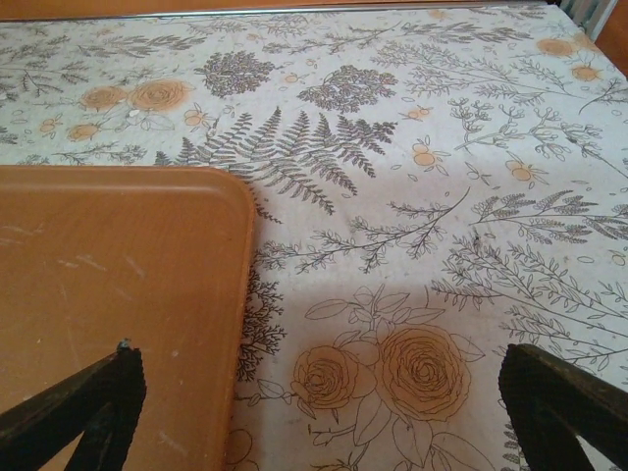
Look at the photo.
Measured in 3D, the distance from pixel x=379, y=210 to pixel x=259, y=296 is 8.1 centimeters.
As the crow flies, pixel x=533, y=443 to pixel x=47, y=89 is 35.0 centimeters.
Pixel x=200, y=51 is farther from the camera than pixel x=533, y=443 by 22.6 centimeters.
